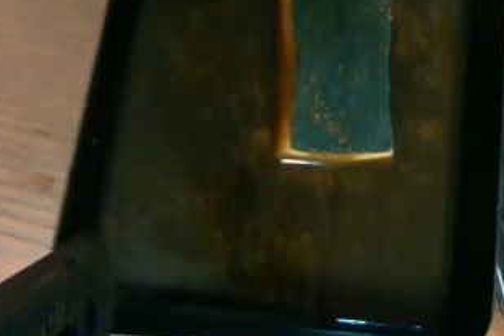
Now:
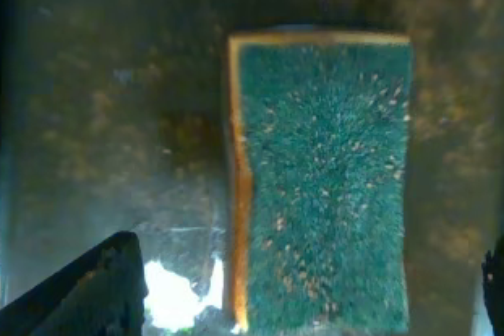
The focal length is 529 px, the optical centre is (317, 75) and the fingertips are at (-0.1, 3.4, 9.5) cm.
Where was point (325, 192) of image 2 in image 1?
[341, 62]
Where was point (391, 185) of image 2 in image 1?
[381, 61]
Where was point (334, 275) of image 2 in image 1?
[345, 120]
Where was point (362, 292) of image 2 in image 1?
[363, 129]
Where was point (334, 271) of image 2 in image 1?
[346, 117]
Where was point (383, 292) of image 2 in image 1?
[377, 126]
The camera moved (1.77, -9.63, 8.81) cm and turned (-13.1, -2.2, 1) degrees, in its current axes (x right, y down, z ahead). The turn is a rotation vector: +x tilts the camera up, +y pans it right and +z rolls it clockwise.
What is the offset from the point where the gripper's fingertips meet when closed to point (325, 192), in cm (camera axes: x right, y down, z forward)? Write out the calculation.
Match in image 1: (341, 62)
Lens distortion: small
With the camera's turn undone = (341, 62) rotated by (13.1, 2.2, -1) degrees = (361, -63)
Shift in y = -63 - 192 = -255 px
Pixels from centre = -63 - 75 = -138 px
Depth = (focal length × move down - pixels from centre × move ahead) / shift = (529 × (-9.63) - (-138) × 8.81) / (-255) = (-5094.27 - (-1215.78)) / (-255) = -3878.49 / (-255) = 15.2 cm
Right of the camera = (x - centre x) × depth / focal length = (325 - 317) × 15.2 / 529 = 0.2 cm
Down from the camera = (y - centre y) × depth / focal length = (192 - 75) × 15.2 / 529 = 3.4 cm
Offset = (right, down, depth) - fingertips = (0.2, 3.4, 15.2) - (-0.1, 3.4, 9.5) = (0.3, 0.0, 5.7) cm
If I closed now, would that point be between the fingertips? no
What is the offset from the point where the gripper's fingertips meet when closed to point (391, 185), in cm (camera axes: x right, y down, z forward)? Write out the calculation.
Match in image 1: (381, 61)
Lens distortion: small
With the camera's turn undone = (381, 61) rotated by (13.1, 2.2, -1) degrees = (403, -65)
Shift in y = -65 - 185 = -250 px
Pixels from centre = -65 - 75 = -140 px
Depth = (focal length × move down - pixels from centre × move ahead) / shift = (529 × (-9.63) - (-140) × 8.81) / (-250) = (-5094.27 - (-1233.4)) / (-250) = -3860.87 / (-250) = 15.4 cm
Right of the camera = (x - centre x) × depth / focal length = (391 - 317) × 15.4 / 529 = 2.2 cm
Down from the camera = (y - centre y) × depth / focal length = (185 - 75) × 15.4 / 529 = 3.2 cm
Offset = (right, down, depth) - fingertips = (2.2, 3.2, 15.4) - (-0.1, 3.4, 9.5) = (2.3, -0.2, 5.9) cm
If I closed now, would that point be between the fingertips? no
